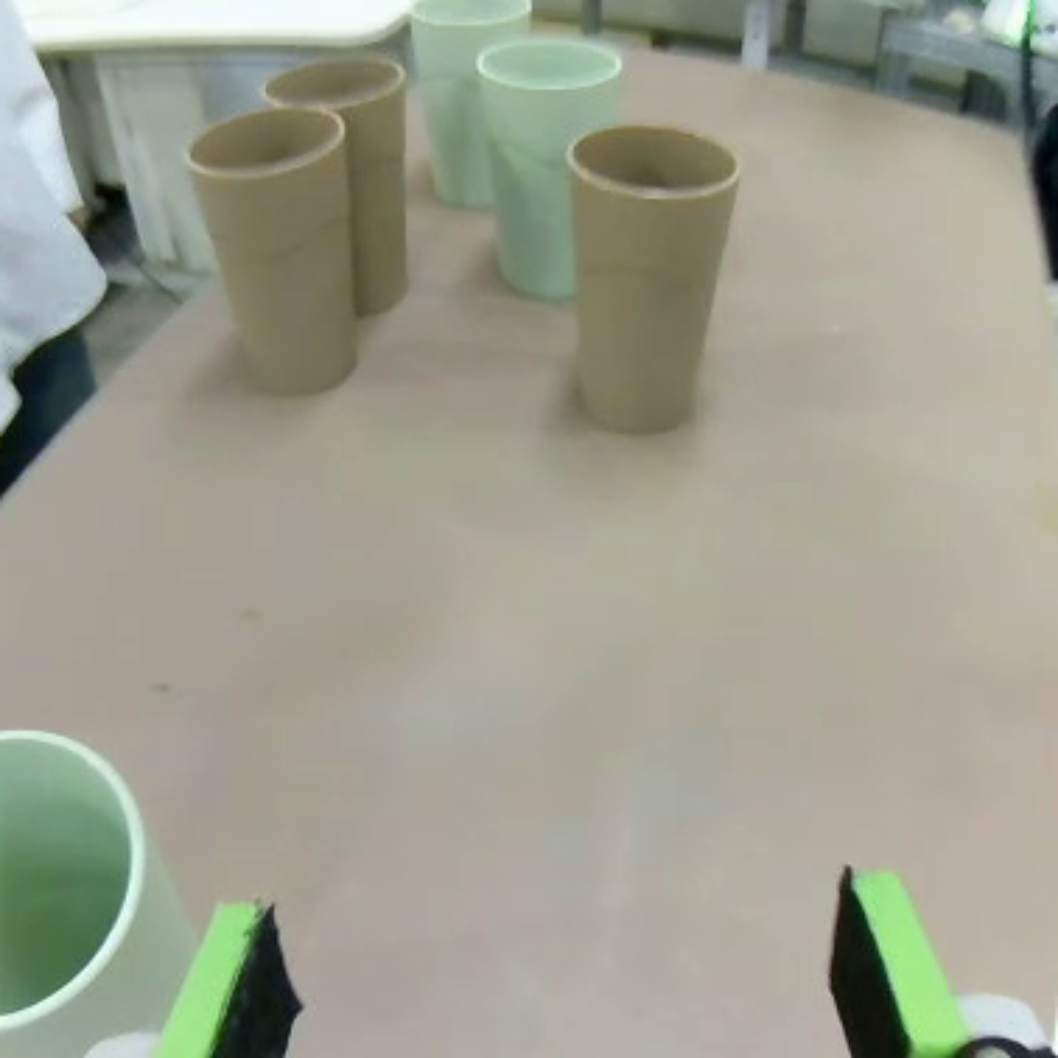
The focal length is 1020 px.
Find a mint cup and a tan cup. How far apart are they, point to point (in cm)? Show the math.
Mint cup: pixel (549, 90), depth ≈ 53.2 cm
Tan cup: pixel (636, 284), depth ≈ 48.5 cm
Difference across the image ≈ 14.1 cm
Depth difference = 53.2 - 48.5 = 4.7 cm
Distance = √(difference across the image² + depth difference²) = √(14.1² + 4.7²) = 14.9 cm
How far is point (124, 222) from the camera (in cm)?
247.4
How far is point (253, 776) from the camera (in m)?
0.44
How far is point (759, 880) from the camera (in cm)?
39.6
